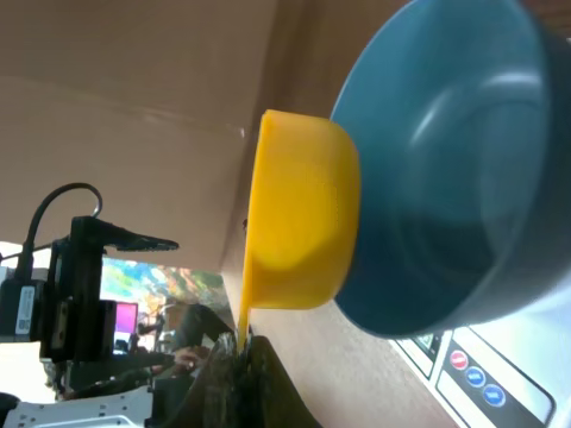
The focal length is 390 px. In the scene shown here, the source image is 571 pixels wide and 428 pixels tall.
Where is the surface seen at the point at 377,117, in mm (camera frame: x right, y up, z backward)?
(62, 66, -268)

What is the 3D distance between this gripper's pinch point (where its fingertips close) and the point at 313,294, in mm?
24

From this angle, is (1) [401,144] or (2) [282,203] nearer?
(2) [282,203]

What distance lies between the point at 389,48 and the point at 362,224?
113mm

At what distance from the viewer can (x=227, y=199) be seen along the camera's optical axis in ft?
3.417

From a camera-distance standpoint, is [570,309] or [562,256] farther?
[570,309]

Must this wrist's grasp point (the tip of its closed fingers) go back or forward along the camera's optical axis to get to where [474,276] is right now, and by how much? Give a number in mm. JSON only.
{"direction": "forward", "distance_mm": 125}

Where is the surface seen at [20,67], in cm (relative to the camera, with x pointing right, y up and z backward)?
(-59.0, 32.8, -80.2)

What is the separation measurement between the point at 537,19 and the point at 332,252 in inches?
4.39

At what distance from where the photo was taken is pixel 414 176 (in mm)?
274

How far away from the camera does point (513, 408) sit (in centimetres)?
21.1

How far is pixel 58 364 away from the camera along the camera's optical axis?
11.50 inches

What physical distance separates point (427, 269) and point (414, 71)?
0.394 feet

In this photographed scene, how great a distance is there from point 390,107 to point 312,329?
0.309 m

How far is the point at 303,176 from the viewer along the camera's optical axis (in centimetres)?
10.2

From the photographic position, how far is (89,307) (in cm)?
31.6

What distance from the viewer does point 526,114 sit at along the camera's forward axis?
20.1cm

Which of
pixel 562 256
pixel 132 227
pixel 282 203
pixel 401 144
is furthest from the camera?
pixel 132 227

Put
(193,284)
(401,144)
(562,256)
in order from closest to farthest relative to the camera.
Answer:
(562,256), (401,144), (193,284)

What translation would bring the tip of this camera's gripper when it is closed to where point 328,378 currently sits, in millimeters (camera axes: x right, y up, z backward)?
(56, -146, -334)

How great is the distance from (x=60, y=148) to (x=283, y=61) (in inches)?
22.31

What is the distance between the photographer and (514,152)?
0.208 m

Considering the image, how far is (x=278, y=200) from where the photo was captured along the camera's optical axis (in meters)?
0.099

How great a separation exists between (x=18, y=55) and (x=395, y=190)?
90.5 centimetres

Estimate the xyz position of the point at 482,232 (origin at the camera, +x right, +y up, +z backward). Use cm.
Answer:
(10.7, -1.0, -22.2)

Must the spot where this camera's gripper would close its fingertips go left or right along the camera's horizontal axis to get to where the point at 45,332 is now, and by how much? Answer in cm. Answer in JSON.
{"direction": "left", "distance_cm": 17.6}
